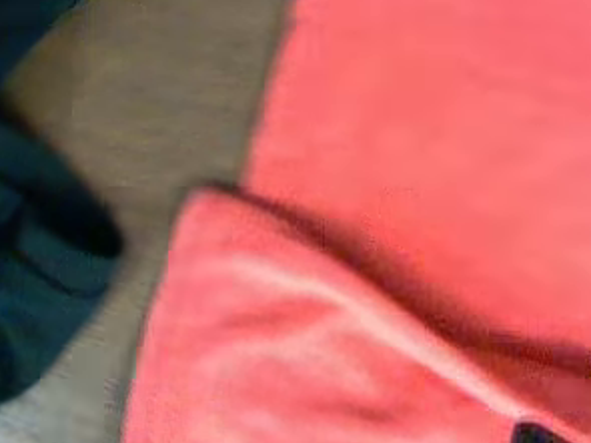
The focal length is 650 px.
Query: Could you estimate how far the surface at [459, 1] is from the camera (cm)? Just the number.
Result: 23.4
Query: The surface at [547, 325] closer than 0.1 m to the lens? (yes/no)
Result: no
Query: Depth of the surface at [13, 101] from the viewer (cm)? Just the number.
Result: 22.9
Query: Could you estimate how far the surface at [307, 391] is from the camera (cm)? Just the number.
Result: 23.6
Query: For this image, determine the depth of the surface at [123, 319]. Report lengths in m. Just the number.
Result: 0.233
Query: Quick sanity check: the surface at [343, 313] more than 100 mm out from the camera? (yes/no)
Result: yes
